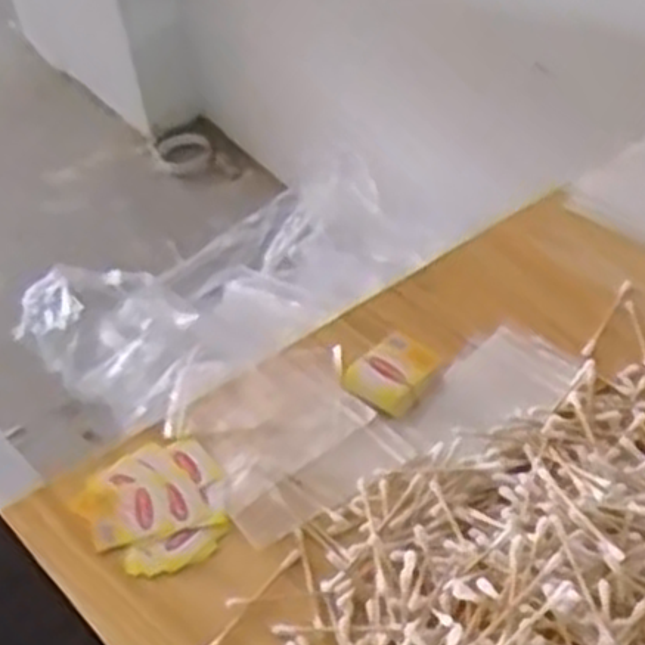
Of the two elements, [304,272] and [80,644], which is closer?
[80,644]

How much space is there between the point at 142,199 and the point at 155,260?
0.148 m

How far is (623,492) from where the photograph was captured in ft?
1.697

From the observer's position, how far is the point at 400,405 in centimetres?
62.1

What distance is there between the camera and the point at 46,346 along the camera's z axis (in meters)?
1.271

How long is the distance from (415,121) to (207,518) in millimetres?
1108

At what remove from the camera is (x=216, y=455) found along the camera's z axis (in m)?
0.619

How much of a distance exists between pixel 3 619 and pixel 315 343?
9.72 inches

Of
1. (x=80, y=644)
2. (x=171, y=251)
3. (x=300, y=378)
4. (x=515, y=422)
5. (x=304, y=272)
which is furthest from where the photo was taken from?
(x=171, y=251)

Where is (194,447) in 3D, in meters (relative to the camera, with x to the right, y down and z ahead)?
(-0.073, 0.072, 0.622)

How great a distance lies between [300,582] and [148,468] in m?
0.119

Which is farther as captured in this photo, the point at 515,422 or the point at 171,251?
the point at 171,251

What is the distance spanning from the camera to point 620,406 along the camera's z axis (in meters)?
0.604

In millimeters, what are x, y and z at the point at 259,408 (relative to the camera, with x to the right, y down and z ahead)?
(-37, 51, 642)

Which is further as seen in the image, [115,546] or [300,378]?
[300,378]

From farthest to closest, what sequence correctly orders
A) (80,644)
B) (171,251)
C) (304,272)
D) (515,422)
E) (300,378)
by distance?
1. (171,251)
2. (304,272)
3. (300,378)
4. (515,422)
5. (80,644)

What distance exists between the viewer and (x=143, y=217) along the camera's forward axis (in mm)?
1651

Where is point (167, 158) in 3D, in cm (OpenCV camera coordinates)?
(-25.2, -26.7, 179.9)

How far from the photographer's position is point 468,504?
56.1cm

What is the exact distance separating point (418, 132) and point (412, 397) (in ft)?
3.423

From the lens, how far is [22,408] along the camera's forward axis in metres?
1.359

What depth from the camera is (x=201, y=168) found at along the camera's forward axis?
68.91 inches

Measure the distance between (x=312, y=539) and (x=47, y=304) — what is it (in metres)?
0.797
